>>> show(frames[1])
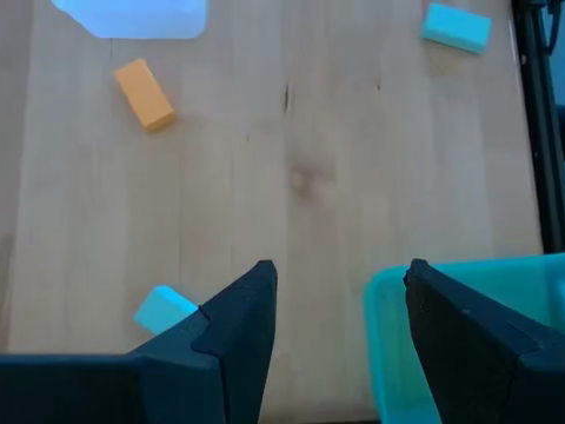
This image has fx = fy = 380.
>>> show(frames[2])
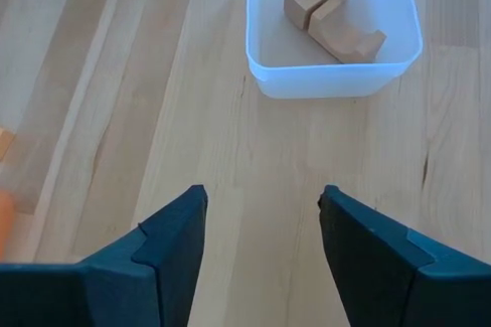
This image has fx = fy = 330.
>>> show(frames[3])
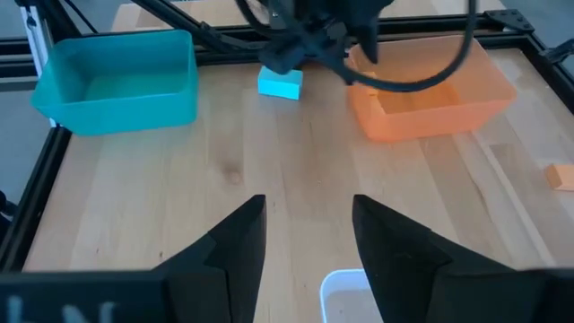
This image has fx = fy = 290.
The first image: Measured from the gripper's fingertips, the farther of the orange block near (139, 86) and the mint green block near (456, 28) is the mint green block.
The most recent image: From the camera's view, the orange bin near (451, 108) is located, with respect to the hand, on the right.
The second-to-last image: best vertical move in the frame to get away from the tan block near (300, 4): down
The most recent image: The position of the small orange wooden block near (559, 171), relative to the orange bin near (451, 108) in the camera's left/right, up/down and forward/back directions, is 0.138 meters right, 0.079 meters down and 0.003 meters forward.
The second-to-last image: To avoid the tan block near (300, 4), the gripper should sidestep left.
